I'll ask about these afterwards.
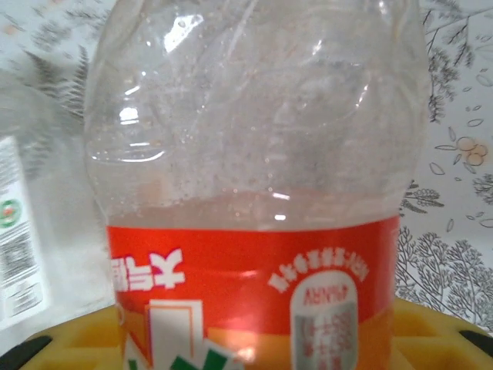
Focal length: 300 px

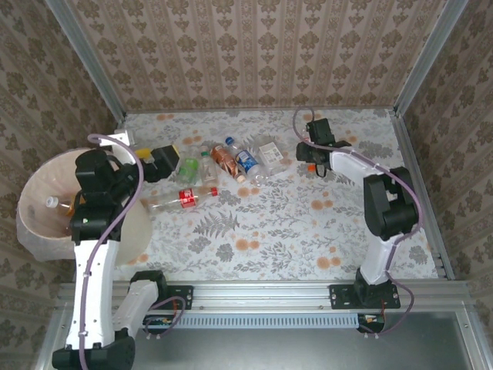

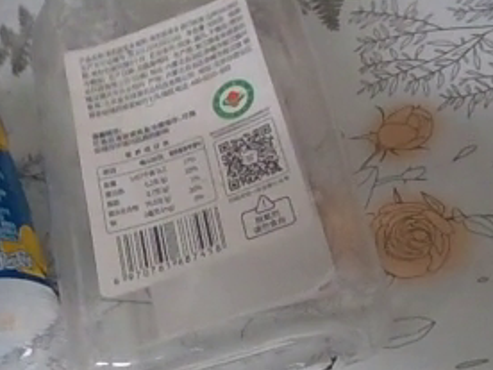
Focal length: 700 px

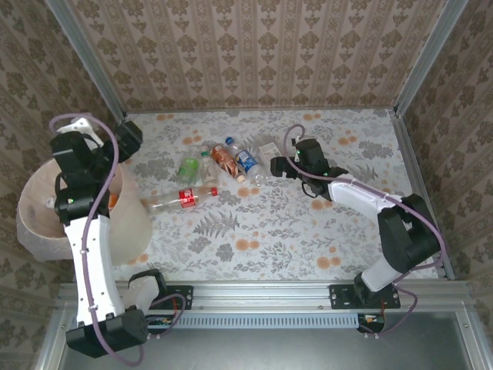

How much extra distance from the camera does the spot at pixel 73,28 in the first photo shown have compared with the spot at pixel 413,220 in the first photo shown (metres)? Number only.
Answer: 0.053
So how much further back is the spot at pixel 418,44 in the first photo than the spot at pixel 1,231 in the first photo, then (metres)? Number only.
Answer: 0.053
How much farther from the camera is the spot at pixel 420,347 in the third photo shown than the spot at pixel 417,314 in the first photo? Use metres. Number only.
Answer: 0.140
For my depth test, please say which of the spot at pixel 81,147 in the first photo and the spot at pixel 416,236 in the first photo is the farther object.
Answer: spot at pixel 81,147 in the first photo
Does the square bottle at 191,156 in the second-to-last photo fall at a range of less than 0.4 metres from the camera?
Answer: Yes.
